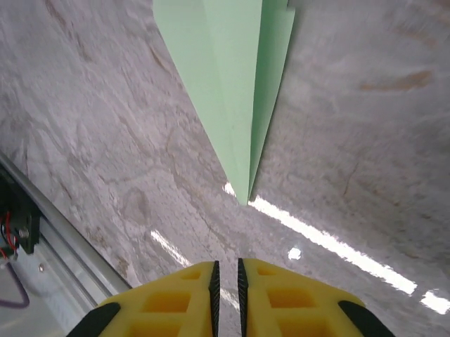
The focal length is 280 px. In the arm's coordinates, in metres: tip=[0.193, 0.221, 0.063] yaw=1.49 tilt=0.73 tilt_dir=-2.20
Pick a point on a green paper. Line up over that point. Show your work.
Green paper: at (227, 45)
Where the gripper would land: (293, 232)
Gap right in the image ≈ -0.034 m
Gap up in the image ≈ 0.095 m
Image right, in the arm's axes = (cos(yaw), sin(yaw)) = (cos(1.49), sin(1.49)) = (0.081, 0.997)
Image up, in the arm's axes = (-sin(yaw), cos(yaw)) = (-0.997, 0.081)
Move = gap right × image right + gap up × image up = -0.034 × (0.081, 0.997) + 0.095 × (-0.997, 0.081) = (-0.097, -0.026) m
Goal = tip + move = (0.193, 0.221) + (-0.097, -0.026) = (0.096, 0.195) m
Length of the move = √((-0.097)² + (-0.026)²) = 0.100 m
Already lined up (within 0.02 m)? 0.100 ≥ 0.02, so no
